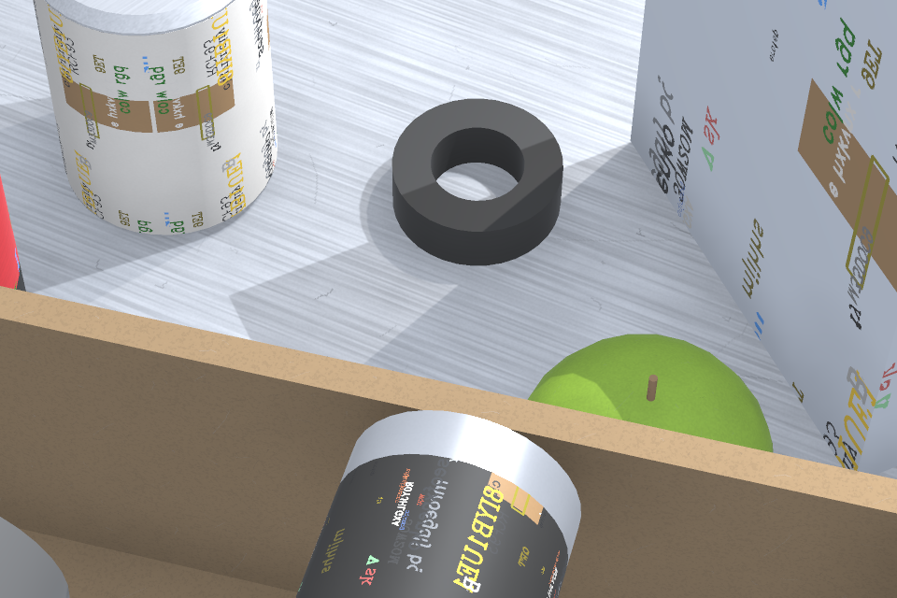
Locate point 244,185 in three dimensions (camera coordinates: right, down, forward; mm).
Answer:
(-69, -38, 823)

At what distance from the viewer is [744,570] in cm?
67.1

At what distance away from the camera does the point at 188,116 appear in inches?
30.66

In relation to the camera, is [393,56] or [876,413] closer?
[876,413]

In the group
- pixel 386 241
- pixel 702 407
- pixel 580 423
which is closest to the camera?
pixel 580 423

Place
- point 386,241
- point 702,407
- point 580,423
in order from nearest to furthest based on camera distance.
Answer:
point 580,423 → point 702,407 → point 386,241

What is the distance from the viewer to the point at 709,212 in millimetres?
810

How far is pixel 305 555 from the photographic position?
72.8 centimetres

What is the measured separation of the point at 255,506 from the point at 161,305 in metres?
0.125

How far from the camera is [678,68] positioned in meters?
0.792

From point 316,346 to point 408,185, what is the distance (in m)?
0.064

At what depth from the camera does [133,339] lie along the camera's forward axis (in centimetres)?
66.0

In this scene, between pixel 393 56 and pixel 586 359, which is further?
pixel 393 56

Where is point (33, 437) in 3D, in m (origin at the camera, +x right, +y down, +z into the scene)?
(-0.121, 0.041, 0.712)

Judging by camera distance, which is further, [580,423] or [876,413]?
[876,413]

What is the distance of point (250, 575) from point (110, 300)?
121 mm

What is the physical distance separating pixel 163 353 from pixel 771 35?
20.4cm

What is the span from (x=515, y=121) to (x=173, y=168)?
0.121 m

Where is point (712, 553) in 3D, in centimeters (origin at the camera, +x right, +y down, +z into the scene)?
(7.2, 7.0, 66.8)

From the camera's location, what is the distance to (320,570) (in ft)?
1.987

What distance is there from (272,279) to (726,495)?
0.229m

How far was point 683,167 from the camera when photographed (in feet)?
2.684

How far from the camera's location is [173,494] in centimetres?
71.8
